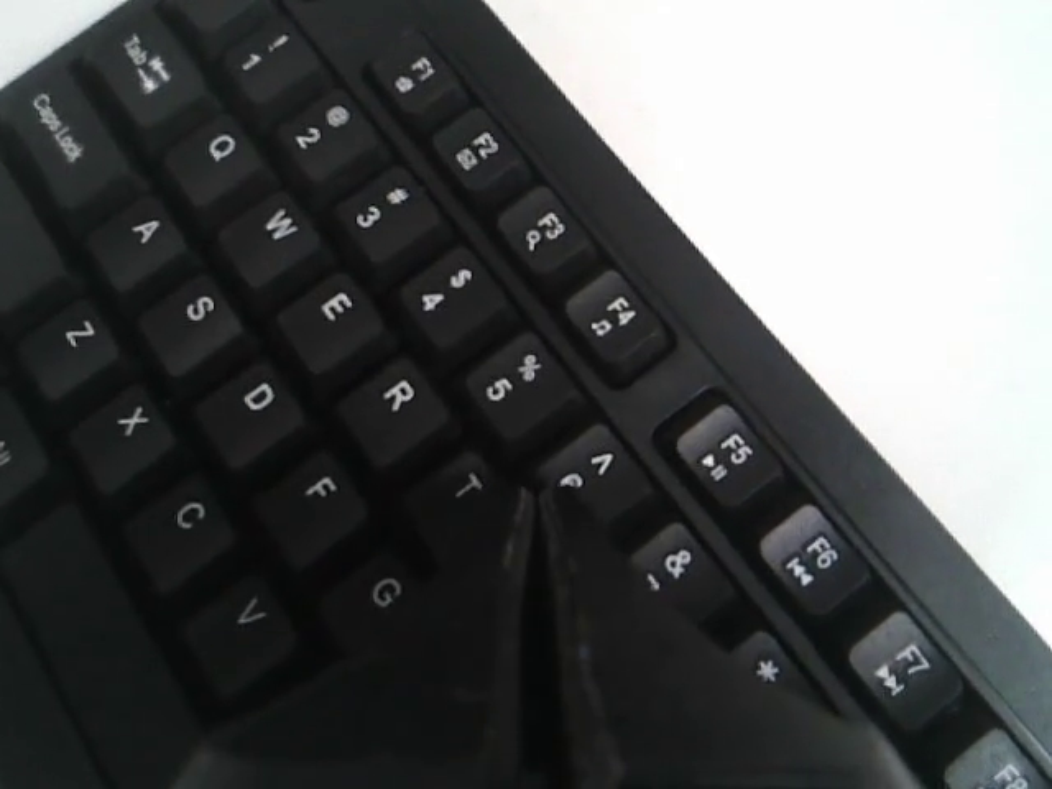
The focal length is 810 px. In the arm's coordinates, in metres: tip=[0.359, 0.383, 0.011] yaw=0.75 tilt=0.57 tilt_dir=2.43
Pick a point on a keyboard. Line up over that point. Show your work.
Keyboard: pixel (334, 280)
Spot straight below the gripper: (536, 588)
Offset right in the picture ≈ -0.035 m
Offset up in the picture ≈ 0.050 m
Picture right, in the arm's axes = (cos(yaw), sin(yaw)) = (cos(0.75), sin(0.75)) = (0.732, 0.682)
Picture up, in the arm's axes = (-sin(yaw), cos(yaw)) = (-0.682, 0.732)
Move = offset right * picture right + offset up * picture up = -0.035 * (0.732, 0.682) + 0.050 * (-0.682, 0.732) = (-0.060, 0.013) m
Goal = tip + move = (0.359, 0.383) + (-0.060, 0.013) = (0.299, 0.396) m
Distance to move = sqrt((-0.060)^2 + 0.013^2) = 0.061 m
Lined up already (within 0.02 m)? 0.061 >= 0.02, so no
